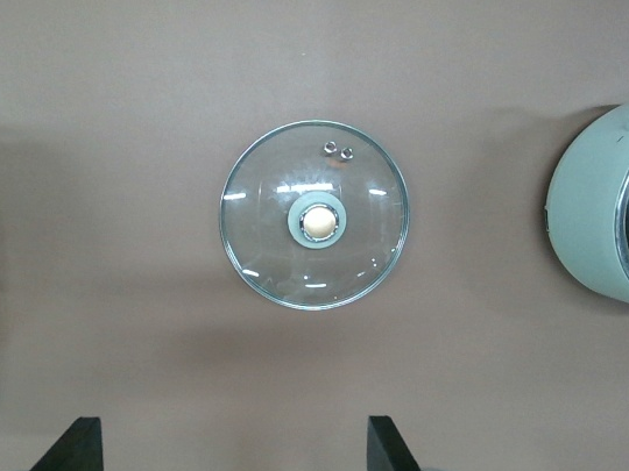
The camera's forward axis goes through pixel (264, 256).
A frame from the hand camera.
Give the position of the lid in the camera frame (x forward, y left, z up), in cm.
(53.5, -6.0, 4.9)
